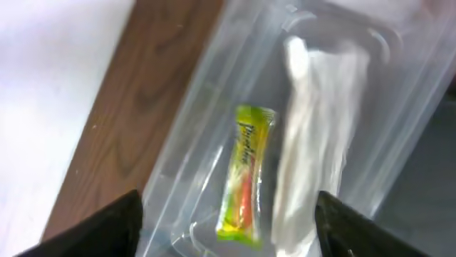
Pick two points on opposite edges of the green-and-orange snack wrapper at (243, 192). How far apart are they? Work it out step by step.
Real span: about 13.6 cm
Endpoints: (237, 240), (254, 107)
Span in pixels = sqrt((254 - 237)^2 + (240 - 107)^2) = 134 px
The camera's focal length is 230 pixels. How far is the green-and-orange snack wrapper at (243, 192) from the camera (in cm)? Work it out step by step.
Distance from the camera = focal length * real span / span in pixels = 230 * 13.6 / 134 = 23.3 cm
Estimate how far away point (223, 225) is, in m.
0.23
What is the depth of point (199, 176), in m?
0.26
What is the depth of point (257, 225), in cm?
23.6
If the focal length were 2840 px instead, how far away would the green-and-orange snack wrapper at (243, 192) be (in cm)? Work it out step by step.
Distance from the camera = focal length * real span / span in pixels = 2840 * 13.6 / 134 = 288.2 cm
